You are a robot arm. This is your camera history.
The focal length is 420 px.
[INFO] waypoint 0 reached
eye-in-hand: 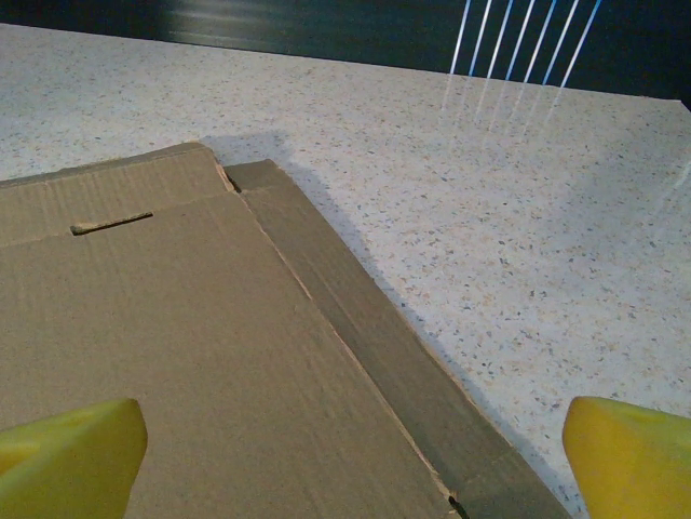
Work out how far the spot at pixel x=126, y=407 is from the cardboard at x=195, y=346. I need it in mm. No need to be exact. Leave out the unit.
101
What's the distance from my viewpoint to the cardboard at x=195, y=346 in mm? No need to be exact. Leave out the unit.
186
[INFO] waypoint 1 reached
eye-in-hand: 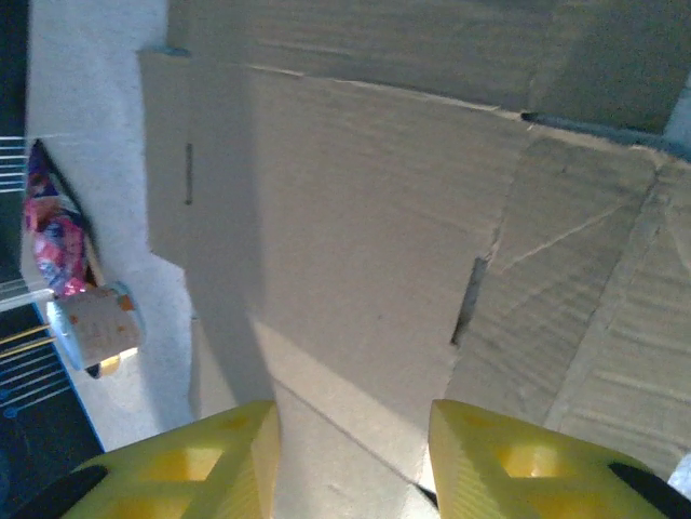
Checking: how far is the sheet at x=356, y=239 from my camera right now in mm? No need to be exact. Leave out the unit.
208
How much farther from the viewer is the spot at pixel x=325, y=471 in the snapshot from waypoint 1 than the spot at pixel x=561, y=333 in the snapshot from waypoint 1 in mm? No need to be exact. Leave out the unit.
131
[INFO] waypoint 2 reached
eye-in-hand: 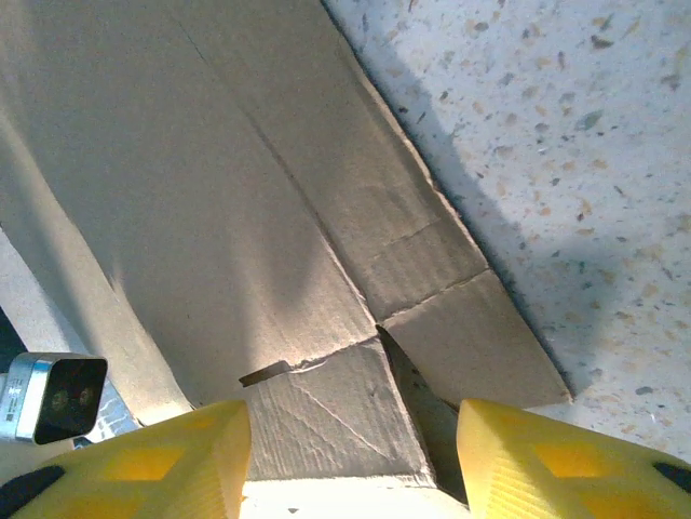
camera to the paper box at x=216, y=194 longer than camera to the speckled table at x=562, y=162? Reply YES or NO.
YES
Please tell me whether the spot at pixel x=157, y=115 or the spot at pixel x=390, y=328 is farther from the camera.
spot at pixel x=157, y=115
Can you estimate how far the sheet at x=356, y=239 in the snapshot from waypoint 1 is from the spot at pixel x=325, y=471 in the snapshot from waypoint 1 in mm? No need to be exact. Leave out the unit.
172
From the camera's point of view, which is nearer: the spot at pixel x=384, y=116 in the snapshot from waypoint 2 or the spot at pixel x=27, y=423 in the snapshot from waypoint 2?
spot at pixel x=384, y=116 in the snapshot from waypoint 2
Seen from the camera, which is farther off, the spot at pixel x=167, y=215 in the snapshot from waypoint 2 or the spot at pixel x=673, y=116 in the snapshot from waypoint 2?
spot at pixel x=167, y=215 in the snapshot from waypoint 2
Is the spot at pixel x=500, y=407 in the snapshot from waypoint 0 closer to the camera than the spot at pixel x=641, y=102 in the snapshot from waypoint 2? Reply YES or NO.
NO
